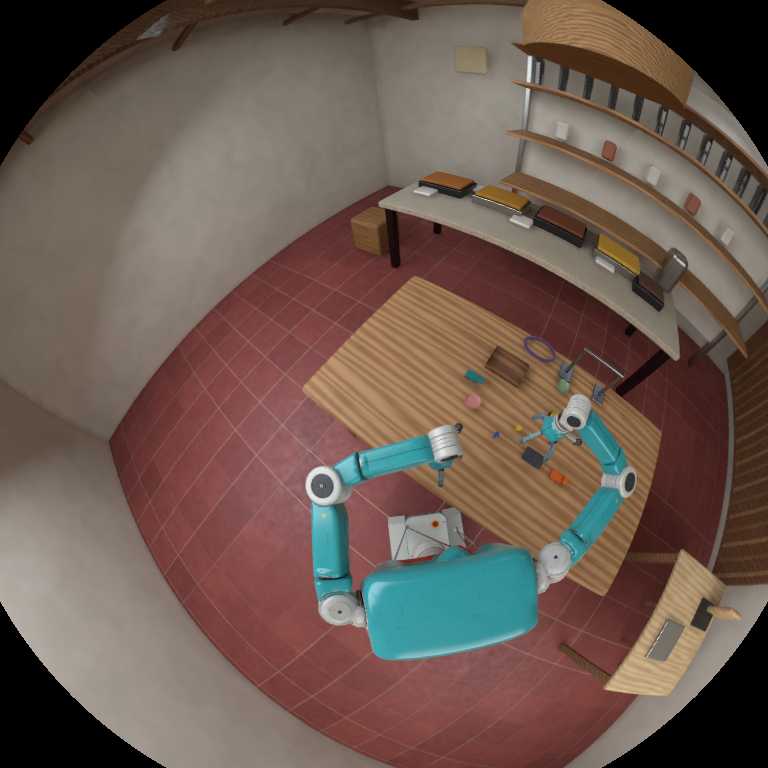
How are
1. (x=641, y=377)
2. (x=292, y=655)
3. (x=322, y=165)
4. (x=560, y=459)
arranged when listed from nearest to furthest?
(x=560, y=459) → (x=292, y=655) → (x=641, y=377) → (x=322, y=165)

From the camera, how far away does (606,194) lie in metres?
1.431

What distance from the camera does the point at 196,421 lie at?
202.7cm

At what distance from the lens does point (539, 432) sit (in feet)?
2.238

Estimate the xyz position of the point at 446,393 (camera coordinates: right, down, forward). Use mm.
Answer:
(260, 39, 1084)

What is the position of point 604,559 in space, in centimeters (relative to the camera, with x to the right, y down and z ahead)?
(92.1, 73.3, 66.1)

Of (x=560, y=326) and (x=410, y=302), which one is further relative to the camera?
(x=560, y=326)

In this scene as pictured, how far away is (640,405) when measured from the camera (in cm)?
164.8

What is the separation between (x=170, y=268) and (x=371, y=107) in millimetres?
3509

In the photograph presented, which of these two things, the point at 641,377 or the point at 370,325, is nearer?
the point at 370,325

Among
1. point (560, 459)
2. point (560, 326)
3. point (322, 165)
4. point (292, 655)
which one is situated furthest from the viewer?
point (322, 165)

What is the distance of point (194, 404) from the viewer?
2112 millimetres

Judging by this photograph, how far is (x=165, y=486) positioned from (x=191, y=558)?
2.368 ft

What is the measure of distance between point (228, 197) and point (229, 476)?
279.6 centimetres

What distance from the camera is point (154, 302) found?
6.575 ft

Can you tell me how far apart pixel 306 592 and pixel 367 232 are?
3.231m

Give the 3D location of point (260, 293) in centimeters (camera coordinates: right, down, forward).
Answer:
(-140.5, -102.9, 268.6)

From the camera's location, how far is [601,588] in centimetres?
60.1

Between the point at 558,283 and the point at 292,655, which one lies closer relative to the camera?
the point at 292,655

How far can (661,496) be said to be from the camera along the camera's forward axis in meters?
1.248

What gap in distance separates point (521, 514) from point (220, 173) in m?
3.588

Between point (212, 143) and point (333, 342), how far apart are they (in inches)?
98.83

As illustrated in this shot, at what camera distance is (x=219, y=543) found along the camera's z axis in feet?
5.008
